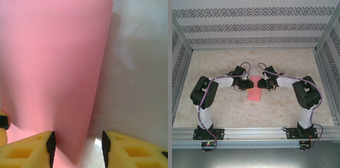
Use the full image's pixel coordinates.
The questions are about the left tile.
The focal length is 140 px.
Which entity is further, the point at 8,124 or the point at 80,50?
the point at 8,124

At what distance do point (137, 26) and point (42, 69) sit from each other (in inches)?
2.74

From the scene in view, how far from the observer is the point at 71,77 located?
0.09 m

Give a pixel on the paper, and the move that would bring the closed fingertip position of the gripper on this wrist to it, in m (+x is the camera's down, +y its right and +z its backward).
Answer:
(50, 63), offset (-0.052, -0.021, -0.007)

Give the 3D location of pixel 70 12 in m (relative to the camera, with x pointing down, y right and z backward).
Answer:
(-0.046, -0.008, -0.088)

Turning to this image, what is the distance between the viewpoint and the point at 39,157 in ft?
0.20

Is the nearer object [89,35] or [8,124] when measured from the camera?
[89,35]

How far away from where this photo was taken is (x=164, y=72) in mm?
76

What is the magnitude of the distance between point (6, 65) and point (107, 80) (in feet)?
0.31

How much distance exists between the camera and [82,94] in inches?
3.70

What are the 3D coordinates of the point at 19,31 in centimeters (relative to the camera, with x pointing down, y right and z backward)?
(-4.3, -5.3, -11.0)

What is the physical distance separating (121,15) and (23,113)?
108 mm

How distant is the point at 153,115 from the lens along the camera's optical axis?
81 millimetres

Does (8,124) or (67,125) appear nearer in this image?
(67,125)

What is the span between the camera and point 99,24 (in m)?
0.08

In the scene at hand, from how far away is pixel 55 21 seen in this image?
0.307 feet

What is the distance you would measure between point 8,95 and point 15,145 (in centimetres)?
7.2

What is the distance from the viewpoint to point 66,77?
9.6cm
